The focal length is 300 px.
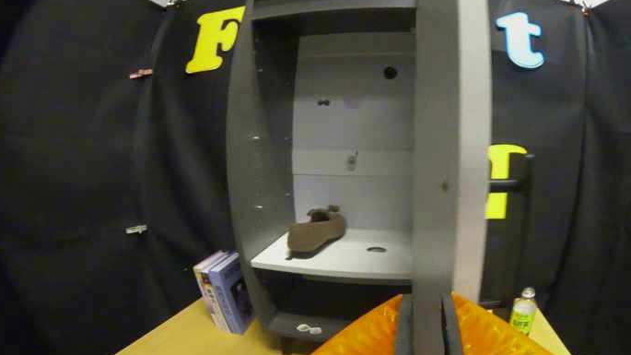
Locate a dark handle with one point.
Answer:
[514,184]

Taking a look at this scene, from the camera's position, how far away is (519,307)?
51.5 cm

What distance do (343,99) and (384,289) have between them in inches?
23.38

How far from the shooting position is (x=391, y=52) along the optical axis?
0.703 m

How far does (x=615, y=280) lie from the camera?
0.558 meters

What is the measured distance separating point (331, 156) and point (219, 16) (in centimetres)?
78.1

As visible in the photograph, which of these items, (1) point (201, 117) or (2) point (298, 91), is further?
(1) point (201, 117)

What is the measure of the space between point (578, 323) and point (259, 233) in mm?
1181

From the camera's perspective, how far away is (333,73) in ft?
2.474

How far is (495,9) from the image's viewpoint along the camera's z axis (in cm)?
75.6

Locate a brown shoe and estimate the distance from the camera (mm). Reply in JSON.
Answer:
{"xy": [317, 232], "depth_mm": 608}

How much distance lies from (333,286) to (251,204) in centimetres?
38.8

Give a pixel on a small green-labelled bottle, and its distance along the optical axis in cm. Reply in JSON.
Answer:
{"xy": [523, 311], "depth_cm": 50.5}

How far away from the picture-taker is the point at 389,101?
2.371 feet

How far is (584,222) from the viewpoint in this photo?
2.351 ft

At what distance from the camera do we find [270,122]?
66.6 cm

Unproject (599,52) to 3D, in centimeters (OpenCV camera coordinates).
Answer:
(94.4, -53.9, 62.0)

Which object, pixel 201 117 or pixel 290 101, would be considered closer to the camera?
pixel 290 101

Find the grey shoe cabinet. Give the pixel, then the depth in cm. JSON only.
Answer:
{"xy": [262, 133], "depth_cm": 63.3}

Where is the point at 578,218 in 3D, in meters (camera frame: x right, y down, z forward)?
(0.894, 0.181, 0.746)

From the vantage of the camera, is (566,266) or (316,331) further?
(566,266)
